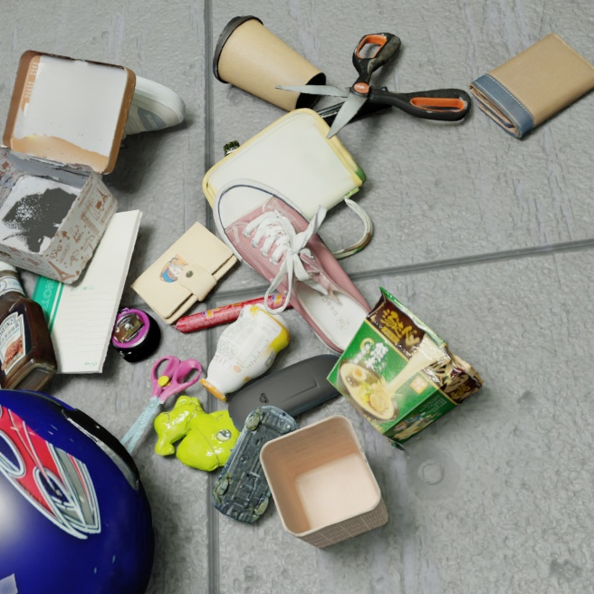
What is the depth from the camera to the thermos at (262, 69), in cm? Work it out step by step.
Opposite edges: (219, 35), (325, 83)
Physical span parallel to the image plane ≈ 14.7 cm
Apparent span = √((325 − 219)² + (83 − 35)²) = 116 px
Focal length ≈ 830 px
Depth = focal length × physical span / apparent span = 830 × 14.7 / 116 = 105.2 cm
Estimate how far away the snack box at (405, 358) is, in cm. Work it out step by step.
Opposite edges: (381, 291), (482, 385)
Physical span parallel to the image plane ≈ 13.5 cm
Apparent span = √((482 − 381)² + (385 − 291)²) = 138 px
Depth = focal length × physical span / apparent span = 830 × 13.5 / 138 = 81.2 cm
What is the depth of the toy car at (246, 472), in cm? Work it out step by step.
Opposite edges: (281, 409), (230, 518)
Physical span parallel to the image plane ≈ 12.1 cm
Apparent span = √((281 − 230)² + (518 − 409)²) = 120 px
Depth = focal length × physical span / apparent span = 830 × 12.1 / 120 = 83.7 cm
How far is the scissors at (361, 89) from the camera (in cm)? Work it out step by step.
Opposite edges: (277, 86), (470, 109)
Physical span parallel to the image plane ≈ 22.8 cm
Apparent span = √((470 − 277)² + (109 − 86)²) = 194 px
Depth = focal length × physical span / apparent span = 830 × 22.8 / 194 = 97.5 cm
